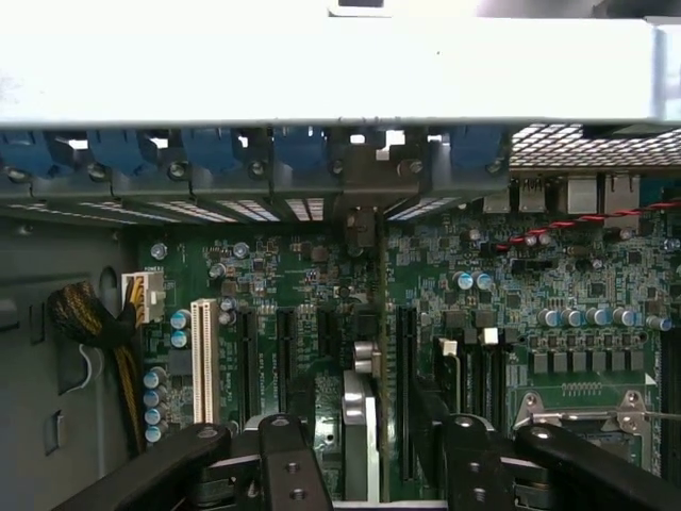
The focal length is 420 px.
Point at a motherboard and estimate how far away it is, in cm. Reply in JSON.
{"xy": [535, 325], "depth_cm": 22.5}
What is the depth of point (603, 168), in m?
0.19
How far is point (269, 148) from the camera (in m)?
0.11
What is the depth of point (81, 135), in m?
0.10
